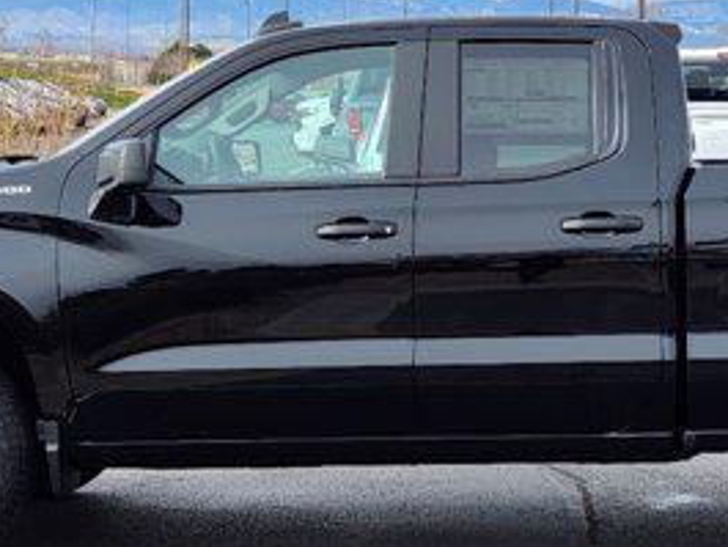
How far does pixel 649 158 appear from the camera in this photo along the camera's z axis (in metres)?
6.98

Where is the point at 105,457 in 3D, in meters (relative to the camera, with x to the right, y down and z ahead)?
(-0.88, 0.63, 7.17)

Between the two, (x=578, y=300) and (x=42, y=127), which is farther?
(x=42, y=127)

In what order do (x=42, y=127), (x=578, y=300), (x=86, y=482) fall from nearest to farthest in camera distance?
(x=578, y=300), (x=86, y=482), (x=42, y=127)

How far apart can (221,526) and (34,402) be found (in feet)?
3.99

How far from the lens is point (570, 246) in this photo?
272 inches

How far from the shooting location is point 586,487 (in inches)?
346

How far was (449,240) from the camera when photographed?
22.8 ft

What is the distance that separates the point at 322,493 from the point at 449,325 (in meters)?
2.02

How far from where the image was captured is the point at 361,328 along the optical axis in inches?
275

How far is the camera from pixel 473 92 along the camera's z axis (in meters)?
7.17

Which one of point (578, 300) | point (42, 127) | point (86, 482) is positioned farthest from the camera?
point (42, 127)

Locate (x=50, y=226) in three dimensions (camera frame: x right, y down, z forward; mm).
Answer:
(-1053, -159, 7081)

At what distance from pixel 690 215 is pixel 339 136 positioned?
1.25 metres

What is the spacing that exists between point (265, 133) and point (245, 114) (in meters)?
0.10

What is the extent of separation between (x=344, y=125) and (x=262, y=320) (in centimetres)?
75

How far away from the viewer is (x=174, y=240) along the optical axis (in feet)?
23.0

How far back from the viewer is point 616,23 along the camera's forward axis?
23.8 ft

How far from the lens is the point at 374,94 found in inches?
284

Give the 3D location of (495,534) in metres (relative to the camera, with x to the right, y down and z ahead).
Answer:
(0.50, 0.99, 7.90)

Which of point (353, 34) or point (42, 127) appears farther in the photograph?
point (42, 127)

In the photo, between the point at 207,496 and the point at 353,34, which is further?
the point at 207,496

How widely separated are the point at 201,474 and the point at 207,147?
97.9 inches
